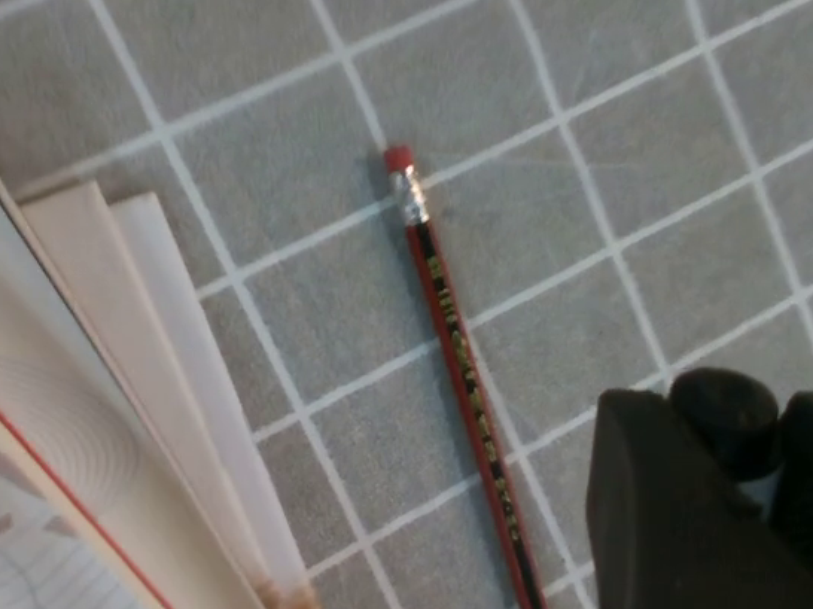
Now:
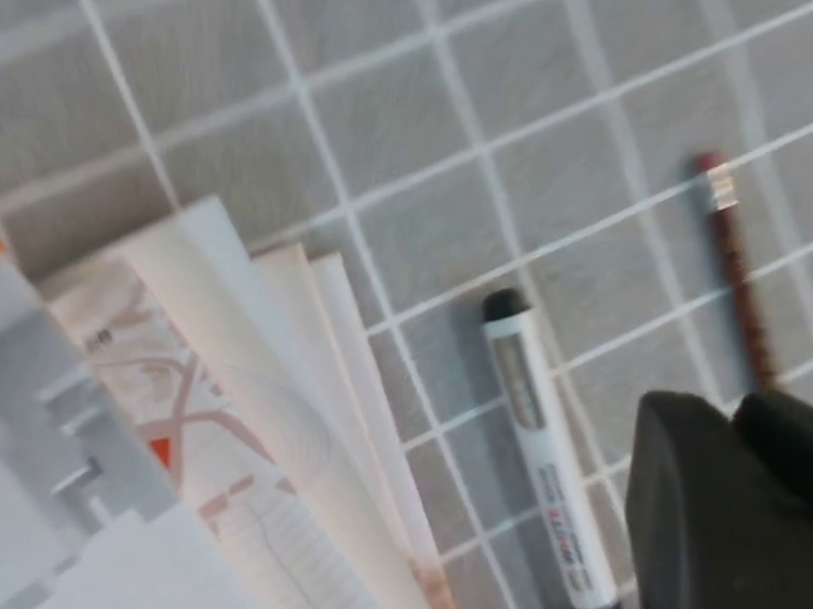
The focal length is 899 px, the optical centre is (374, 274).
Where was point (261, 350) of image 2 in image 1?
[35, 332]
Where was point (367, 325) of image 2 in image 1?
[198, 283]
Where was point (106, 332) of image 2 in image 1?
out of view
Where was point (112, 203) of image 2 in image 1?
out of view
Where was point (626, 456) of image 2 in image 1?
[548, 434]
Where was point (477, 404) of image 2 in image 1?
[355, 376]
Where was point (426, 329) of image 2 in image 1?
[282, 285]
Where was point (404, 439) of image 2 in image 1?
[255, 427]
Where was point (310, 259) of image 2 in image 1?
[111, 202]
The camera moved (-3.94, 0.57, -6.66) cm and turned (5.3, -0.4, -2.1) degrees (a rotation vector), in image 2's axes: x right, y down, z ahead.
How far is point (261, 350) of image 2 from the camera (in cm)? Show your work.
Same point in image 1: (35, 332)
Lens distortion: small
With the camera's turn undone = (35, 332) rotated by (-5.3, 0.4, 2.1) degrees = (35, 403)
Shift in x = 35 - 261 = -226 px
Pixels from centre = 35 - 374 = -339 px
Depth = (focal length * move right - pixels from centre * move ahead) / shift = (899 * (-3.94) - (-339) * (-6.66)) / (-226) = (-3542.06 - 2257.74) / (-226) = -5799.8 / (-226) = 25.7 cm
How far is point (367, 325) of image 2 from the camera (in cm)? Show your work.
Same point in image 1: (198, 283)
Lens distortion: small
With the camera's turn undone = (198, 283) rotated by (-5.3, 0.4, 2.1) degrees = (202, 360)
Shift in x = 202 - 367 = -165 px
Pixels from centre = 202 - 374 = -172 px
Depth = (focal length * move right - pixels from centre * move ahead) / shift = (899 * (-3.94) - (-172) * (-6.66)) / (-165) = (-3542.06 - 1145.52) / (-165) = -4687.58 / (-165) = 28.4 cm
